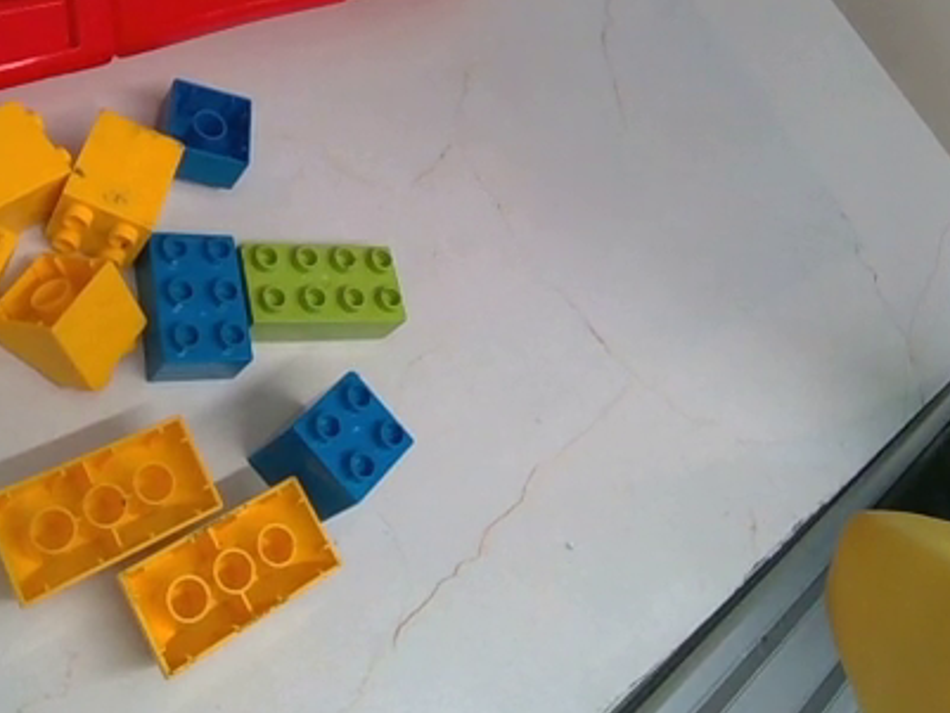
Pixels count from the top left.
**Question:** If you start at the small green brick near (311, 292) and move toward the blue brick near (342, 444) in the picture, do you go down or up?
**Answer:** Down

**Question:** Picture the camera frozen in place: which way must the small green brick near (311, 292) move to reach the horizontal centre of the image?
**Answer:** Right

